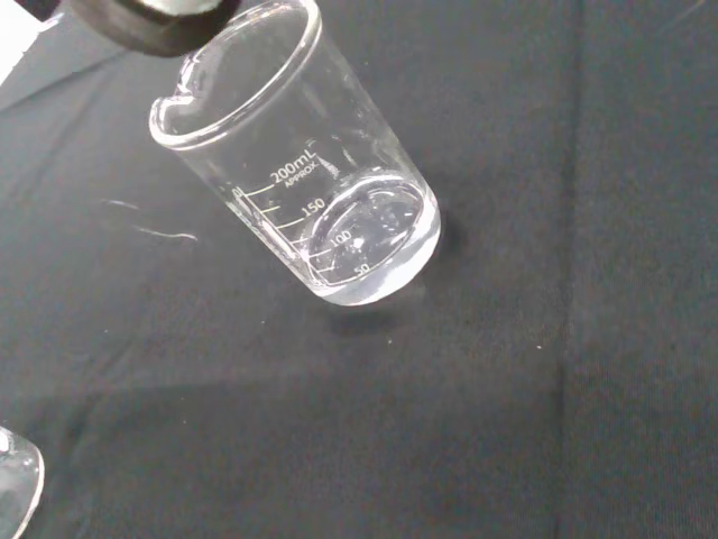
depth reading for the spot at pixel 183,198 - 15.8 inches
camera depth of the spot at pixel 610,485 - 7.1 inches
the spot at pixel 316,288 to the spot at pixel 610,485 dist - 5.0 inches
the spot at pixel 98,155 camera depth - 20.0 inches
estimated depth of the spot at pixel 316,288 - 10.4 inches
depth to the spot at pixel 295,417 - 9.9 inches
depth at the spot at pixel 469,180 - 11.0 inches
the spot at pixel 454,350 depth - 9.1 inches
